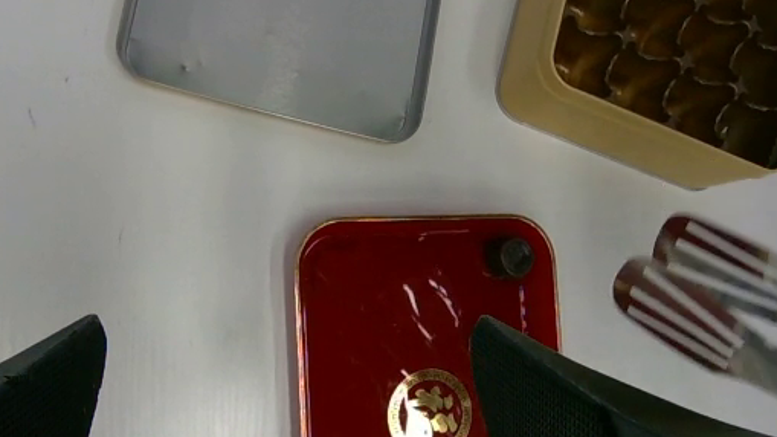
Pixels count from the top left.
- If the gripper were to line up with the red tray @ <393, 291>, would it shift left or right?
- Right, judging by the image.
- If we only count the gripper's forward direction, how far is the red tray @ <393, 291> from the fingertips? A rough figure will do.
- About 14 centimeters.
